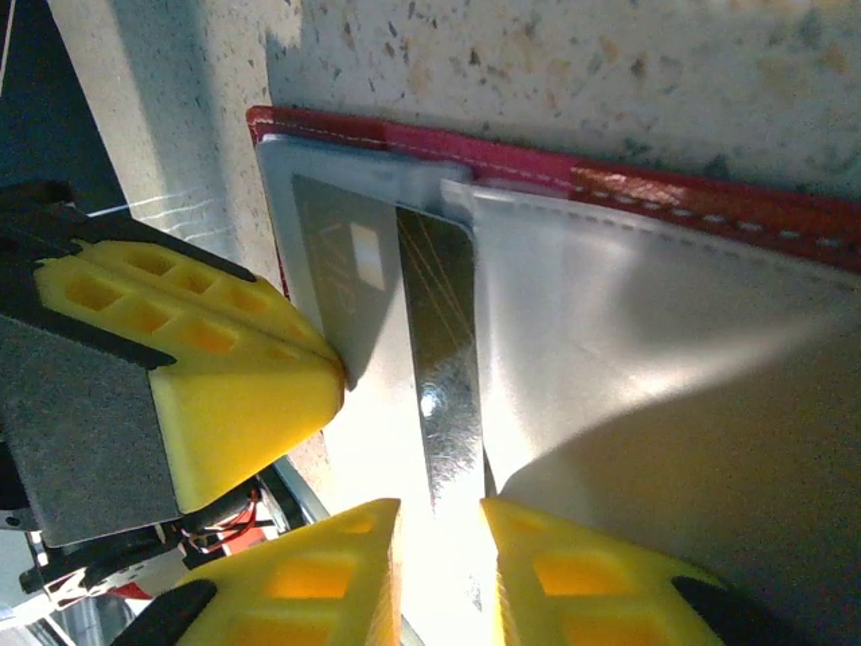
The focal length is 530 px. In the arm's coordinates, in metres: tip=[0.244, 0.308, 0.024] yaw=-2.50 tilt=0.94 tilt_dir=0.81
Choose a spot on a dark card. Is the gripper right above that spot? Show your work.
Dark card: pixel (441, 337)
Spot straight below the gripper: (479, 498)
Gap right in the image ~ -0.009 m
Gap up in the image ~ 0.031 m
Image right, in the arm's axes = (cos(yaw), sin(yaw)) = (cos(-2.50), sin(-2.50)) = (-0.801, -0.598)
Image up, in the arm's axes = (-sin(yaw), cos(yaw)) = (0.598, -0.801)
Move = gap right * image right + gap up * image up = -0.009 * (-0.801, -0.598) + 0.031 * (0.598, -0.801) = (0.026, -0.019) m
Goal = tip + move = (0.244, 0.308) + (0.026, -0.019) = (0.270, 0.289) m
Distance to move = sqrt(0.026**2 + (-0.019)**2) = 0.032 m
Lined up (within 0.02 m)? 0.032 >= 0.02, so no
